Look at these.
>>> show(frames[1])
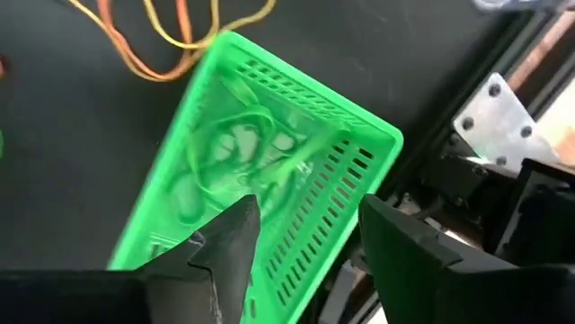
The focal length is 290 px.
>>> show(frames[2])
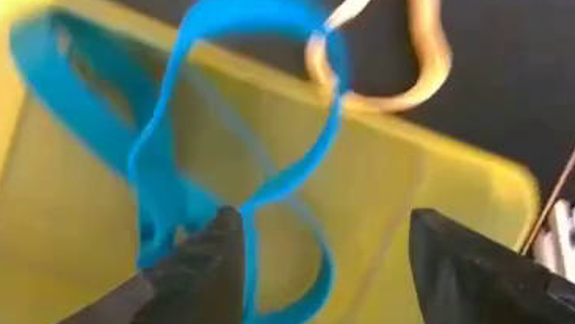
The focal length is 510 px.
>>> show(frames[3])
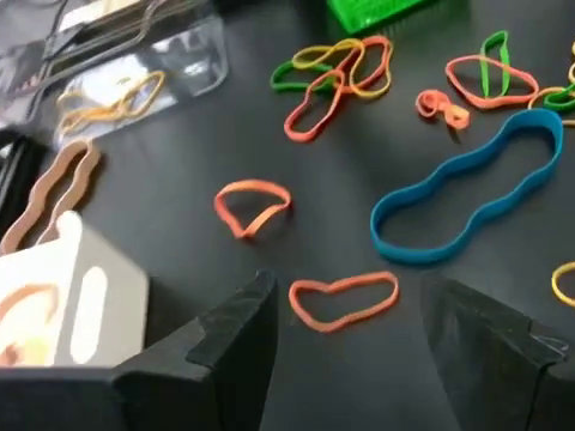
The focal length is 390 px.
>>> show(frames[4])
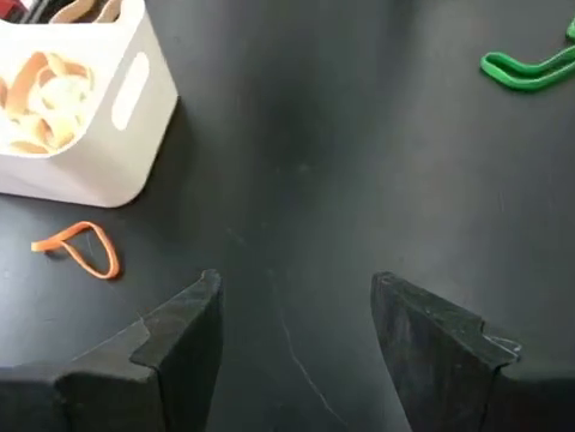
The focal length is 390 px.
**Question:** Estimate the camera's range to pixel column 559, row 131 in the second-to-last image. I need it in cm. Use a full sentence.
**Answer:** From where the picture was taken, pixel column 559, row 131 in the second-to-last image is about 24.4 cm away.

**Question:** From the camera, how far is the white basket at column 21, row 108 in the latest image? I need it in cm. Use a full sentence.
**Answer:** Seen from the camera, the white basket at column 21, row 108 in the latest image lies at a depth of 32.3 cm.

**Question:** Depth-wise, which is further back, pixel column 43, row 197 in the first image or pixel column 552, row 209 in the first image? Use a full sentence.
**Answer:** Comparing how far pixel column 43, row 197 in the first image and pixel column 552, row 209 in the first image are from the camera, the farther is pixel column 43, row 197 in the first image.

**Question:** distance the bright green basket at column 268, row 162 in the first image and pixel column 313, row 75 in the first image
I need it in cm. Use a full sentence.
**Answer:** From the bright green basket at column 268, row 162 in the first image to pixel column 313, row 75 in the first image it is 6.5 cm.

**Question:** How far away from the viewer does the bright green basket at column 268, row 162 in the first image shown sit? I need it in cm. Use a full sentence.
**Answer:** The picture puts the bright green basket at column 268, row 162 in the first image shown at a depth of 20.1 cm.

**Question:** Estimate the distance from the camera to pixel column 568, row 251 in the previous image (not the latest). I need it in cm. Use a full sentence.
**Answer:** In camera coordinates, pixel column 568, row 251 in the previous image (not the latest) has a depth of 21.9 cm.

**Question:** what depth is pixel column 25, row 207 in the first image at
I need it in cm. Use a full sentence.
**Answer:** In camera coordinates, pixel column 25, row 207 in the first image has a depth of 17.3 cm.

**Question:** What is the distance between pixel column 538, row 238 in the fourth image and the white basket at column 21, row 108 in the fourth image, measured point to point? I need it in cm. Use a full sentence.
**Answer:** The 3D distance between pixel column 538, row 238 in the fourth image and the white basket at column 21, row 108 in the fourth image comes to 40.3 cm.

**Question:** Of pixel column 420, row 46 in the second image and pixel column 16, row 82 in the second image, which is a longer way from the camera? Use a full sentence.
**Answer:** Between pixel column 420, row 46 in the second image and pixel column 16, row 82 in the second image, the greater distance from the camera belongs to pixel column 420, row 46 in the second image.

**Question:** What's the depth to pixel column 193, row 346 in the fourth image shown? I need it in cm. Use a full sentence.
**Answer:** Looking through the camera, pixel column 193, row 346 in the fourth image shown is about 7.3 cm away.

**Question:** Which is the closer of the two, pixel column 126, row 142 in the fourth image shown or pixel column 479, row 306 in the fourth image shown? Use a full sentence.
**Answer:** For pixel column 126, row 142 in the fourth image shown versus pixel column 479, row 306 in the fourth image shown, closer to the camera is pixel column 479, row 306 in the fourth image shown.

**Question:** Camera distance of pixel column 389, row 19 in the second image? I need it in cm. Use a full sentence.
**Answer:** The depth of pixel column 389, row 19 in the second image is 20.7 cm.

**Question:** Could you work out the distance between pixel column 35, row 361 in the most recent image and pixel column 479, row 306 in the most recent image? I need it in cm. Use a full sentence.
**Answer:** Between pixel column 35, row 361 in the most recent image and pixel column 479, row 306 in the most recent image, the distance is 28.0 cm.

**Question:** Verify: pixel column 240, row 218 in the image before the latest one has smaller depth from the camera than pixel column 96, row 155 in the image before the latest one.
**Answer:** Yes.

